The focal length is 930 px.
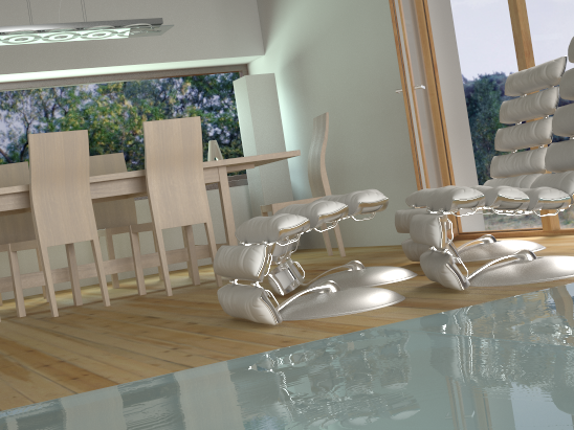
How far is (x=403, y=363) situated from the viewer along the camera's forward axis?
231cm

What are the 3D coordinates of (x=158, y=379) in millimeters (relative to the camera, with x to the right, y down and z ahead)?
(-359, 459, 2595)

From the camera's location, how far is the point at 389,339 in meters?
2.70

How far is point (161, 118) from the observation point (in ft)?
27.5

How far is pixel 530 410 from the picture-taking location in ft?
5.57

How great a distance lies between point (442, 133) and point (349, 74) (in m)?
1.06

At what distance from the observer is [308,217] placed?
11.3 feet

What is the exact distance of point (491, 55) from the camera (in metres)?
20.1

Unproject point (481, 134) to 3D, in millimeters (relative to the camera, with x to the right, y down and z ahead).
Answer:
(4155, -1730, 19983)

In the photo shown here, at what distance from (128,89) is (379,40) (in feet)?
8.53

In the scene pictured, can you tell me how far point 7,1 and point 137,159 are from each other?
5.77 ft

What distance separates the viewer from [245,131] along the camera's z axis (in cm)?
798

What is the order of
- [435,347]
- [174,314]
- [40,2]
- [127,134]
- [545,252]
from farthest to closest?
[127,134] → [40,2] → [545,252] → [174,314] → [435,347]

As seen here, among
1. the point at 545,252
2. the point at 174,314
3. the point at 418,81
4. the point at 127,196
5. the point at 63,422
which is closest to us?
the point at 63,422

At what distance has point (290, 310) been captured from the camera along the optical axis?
138 inches

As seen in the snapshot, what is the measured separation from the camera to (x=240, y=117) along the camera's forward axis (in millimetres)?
8039

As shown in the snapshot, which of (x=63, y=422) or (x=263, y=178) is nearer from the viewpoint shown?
(x=63, y=422)

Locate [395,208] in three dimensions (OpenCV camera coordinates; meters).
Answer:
(0.79, -0.05, 6.85)

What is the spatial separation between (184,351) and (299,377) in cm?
83

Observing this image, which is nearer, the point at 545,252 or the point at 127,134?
the point at 545,252

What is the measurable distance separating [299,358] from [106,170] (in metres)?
4.87

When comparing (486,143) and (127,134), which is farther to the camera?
(486,143)

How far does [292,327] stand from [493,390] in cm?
141
